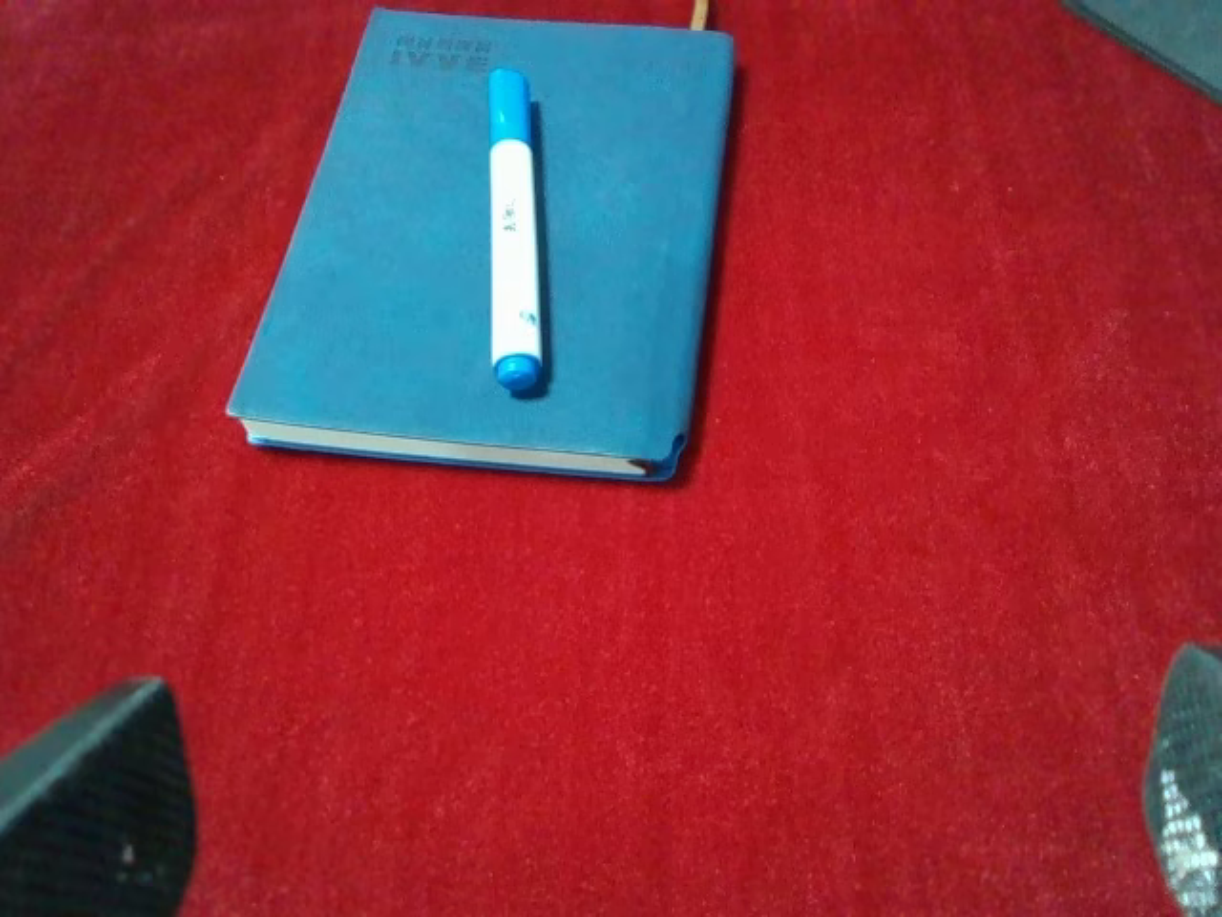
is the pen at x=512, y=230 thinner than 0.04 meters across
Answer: Yes.
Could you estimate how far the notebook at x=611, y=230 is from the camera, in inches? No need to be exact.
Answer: The notebook at x=611, y=230 sits about 17 inches away.
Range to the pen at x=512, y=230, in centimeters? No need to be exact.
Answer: I'd say 40 centimeters.
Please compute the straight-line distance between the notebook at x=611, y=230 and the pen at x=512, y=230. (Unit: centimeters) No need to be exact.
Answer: Just about 4 centimeters.
